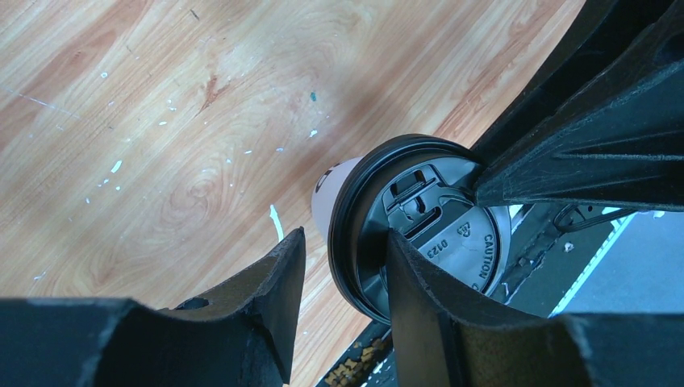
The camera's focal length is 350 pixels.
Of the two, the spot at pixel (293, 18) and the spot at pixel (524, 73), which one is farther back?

the spot at pixel (524, 73)

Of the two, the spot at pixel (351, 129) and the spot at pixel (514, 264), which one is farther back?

the spot at pixel (514, 264)

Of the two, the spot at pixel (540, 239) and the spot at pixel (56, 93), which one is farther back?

the spot at pixel (540, 239)

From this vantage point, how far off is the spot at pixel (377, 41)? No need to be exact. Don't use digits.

twenty-five centimetres

